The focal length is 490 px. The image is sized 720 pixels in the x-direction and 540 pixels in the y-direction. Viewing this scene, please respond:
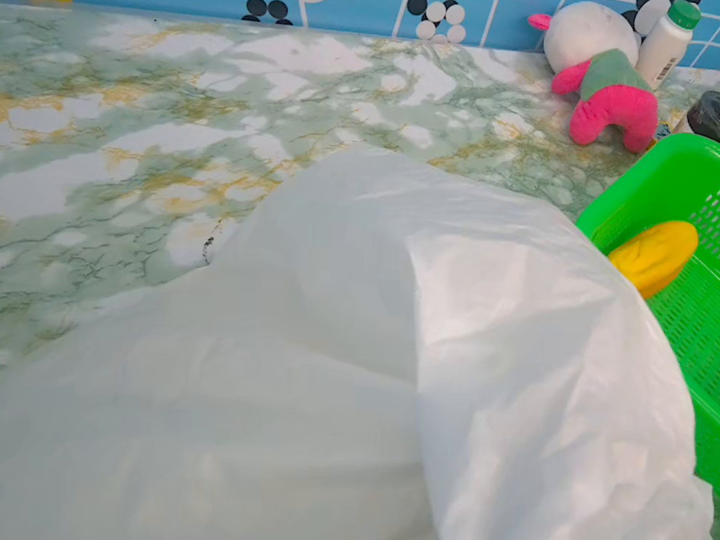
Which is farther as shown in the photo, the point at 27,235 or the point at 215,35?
the point at 215,35

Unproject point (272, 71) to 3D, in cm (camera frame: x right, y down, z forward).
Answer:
(-7.9, -18.4, 49.8)

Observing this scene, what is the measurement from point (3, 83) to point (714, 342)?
633 millimetres

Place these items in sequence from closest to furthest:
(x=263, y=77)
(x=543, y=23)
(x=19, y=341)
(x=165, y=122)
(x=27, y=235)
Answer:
1. (x=19, y=341)
2. (x=27, y=235)
3. (x=165, y=122)
4. (x=263, y=77)
5. (x=543, y=23)

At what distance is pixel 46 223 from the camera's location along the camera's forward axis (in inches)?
15.45

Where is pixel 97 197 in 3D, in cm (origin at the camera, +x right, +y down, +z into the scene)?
(-18.1, -5.2, 40.6)

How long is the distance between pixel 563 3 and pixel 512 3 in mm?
73

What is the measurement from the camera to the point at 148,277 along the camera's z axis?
379mm

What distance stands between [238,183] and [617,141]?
416 millimetres

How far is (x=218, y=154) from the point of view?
1.443 ft

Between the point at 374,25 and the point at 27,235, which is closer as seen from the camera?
the point at 27,235

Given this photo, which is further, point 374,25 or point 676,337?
point 374,25

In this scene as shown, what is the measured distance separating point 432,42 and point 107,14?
0.335 m

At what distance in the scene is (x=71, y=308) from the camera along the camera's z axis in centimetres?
36.4

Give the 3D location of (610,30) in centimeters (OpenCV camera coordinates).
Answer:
(29.0, -26.3, 50.3)

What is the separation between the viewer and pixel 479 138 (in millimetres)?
492

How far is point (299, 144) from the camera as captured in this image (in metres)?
0.457

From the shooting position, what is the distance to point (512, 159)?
1.586 feet

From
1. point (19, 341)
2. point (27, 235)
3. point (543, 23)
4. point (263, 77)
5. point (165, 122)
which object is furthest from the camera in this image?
point (543, 23)

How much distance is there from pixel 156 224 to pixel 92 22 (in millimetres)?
222

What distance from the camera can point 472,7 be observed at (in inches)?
22.25

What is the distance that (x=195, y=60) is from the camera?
0.490 meters

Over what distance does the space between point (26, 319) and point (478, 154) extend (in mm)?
368
